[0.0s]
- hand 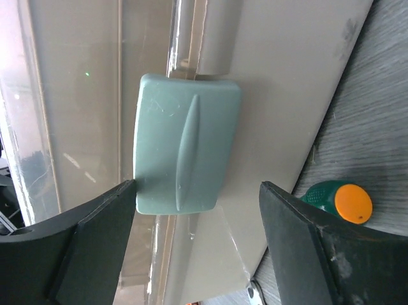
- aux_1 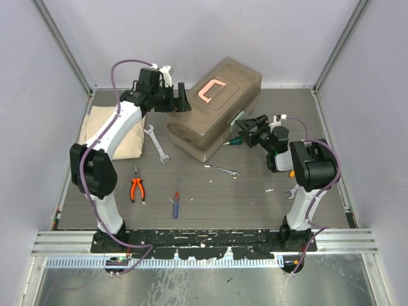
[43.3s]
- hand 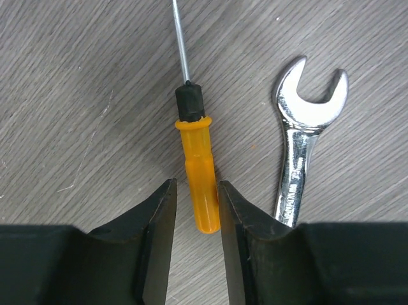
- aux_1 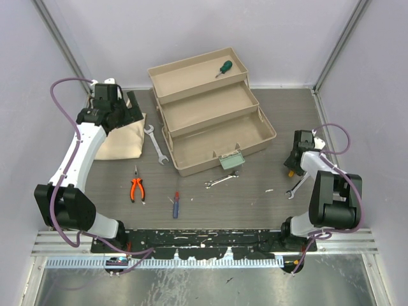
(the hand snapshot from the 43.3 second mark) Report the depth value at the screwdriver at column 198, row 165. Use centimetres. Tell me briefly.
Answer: About 13.5 cm from the camera.
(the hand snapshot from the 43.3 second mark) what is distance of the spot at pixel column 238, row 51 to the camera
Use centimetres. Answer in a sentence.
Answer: The spot at pixel column 238, row 51 sits about 13.0 cm away.
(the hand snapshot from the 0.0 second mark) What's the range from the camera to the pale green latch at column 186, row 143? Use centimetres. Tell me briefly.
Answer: About 14.1 cm.
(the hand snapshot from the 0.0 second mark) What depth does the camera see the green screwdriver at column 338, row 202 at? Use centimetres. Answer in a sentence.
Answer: Its depth is about 13.9 cm.
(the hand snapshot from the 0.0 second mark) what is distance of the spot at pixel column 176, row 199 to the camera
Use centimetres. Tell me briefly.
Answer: Estimated at 15.8 cm.
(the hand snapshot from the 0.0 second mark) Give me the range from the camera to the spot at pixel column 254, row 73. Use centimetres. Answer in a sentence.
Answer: It's 14.6 cm away.
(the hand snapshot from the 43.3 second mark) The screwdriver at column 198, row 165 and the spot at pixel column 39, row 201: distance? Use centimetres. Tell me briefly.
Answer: Roughly 11.2 cm.
